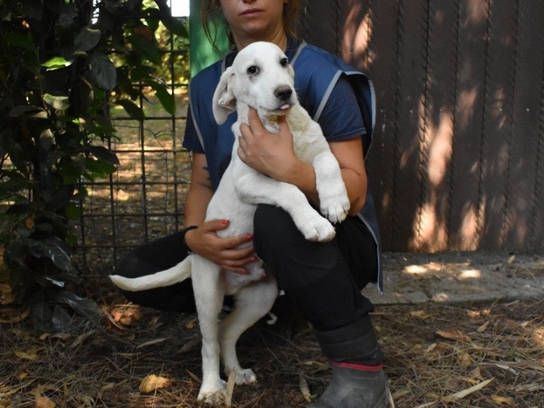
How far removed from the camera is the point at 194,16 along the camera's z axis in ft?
10.5

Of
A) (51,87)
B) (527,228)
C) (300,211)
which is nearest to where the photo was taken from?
(300,211)

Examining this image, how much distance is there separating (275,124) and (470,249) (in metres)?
2.00

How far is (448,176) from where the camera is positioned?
3767 millimetres

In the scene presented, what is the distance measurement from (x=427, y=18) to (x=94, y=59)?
1.81m

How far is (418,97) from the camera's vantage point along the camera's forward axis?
12.1 ft

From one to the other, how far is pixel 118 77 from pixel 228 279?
1.03m

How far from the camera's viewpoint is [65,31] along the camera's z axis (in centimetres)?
278

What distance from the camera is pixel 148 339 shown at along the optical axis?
9.79 feet

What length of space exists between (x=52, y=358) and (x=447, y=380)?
5.00 ft

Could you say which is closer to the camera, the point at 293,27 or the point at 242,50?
the point at 242,50

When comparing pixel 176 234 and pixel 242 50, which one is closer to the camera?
pixel 242 50

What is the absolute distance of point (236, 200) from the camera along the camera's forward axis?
2375 mm

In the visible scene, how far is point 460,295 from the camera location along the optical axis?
332cm

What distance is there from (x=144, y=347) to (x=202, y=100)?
41.3 inches

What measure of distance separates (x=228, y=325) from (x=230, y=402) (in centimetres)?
30

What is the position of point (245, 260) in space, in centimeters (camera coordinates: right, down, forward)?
(-9, 19, 240)

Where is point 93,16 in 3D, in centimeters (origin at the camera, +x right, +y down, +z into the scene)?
(-68, -72, 269)

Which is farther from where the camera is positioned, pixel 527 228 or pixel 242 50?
pixel 527 228

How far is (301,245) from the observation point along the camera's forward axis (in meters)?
2.15

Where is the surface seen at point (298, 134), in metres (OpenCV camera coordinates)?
(0.09, -0.23, 2.31)

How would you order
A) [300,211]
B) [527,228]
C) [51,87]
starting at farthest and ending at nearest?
[527,228] > [51,87] > [300,211]

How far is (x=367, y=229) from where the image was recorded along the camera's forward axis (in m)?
2.50
